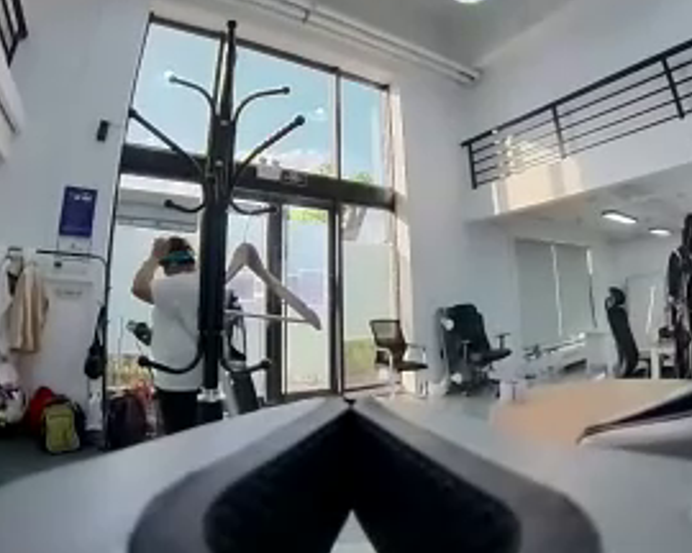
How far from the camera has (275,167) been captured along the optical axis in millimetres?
4368

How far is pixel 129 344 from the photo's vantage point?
350.0 centimetres

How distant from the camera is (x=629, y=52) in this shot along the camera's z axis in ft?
11.164

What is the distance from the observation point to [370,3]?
4589mm

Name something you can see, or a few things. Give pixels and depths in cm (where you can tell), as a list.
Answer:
- rack (219, 241): 76.3 cm
- hanger (265, 280)

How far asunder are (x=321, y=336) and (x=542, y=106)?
4.112 metres

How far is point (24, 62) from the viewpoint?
2710 millimetres

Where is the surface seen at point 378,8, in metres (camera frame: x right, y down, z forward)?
(0.472, -3.788, 4.654)

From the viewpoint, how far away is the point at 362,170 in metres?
5.073

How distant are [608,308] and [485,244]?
2842mm

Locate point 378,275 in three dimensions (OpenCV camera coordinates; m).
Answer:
(0.424, -0.011, 5.138)

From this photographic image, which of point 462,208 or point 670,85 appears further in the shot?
point 462,208

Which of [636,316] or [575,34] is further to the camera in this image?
[636,316]

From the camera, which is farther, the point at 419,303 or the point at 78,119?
the point at 419,303

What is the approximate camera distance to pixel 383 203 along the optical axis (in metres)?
5.194

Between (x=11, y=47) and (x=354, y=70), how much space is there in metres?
4.236

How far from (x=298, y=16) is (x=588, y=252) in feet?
22.572

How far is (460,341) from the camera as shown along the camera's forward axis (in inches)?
195.49
